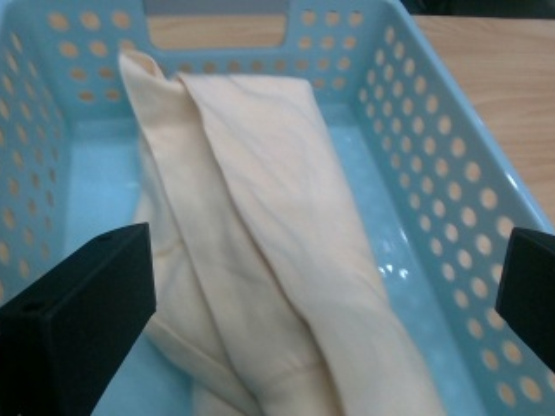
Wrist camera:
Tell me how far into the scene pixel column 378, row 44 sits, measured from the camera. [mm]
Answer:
237 mm.
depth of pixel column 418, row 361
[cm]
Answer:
16.5 cm.
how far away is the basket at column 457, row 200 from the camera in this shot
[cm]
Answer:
18.5 cm.
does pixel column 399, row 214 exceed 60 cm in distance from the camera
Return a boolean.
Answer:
False
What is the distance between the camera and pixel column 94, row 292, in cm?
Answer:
6.8 cm.
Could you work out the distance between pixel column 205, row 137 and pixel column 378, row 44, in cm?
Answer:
12.8 cm.
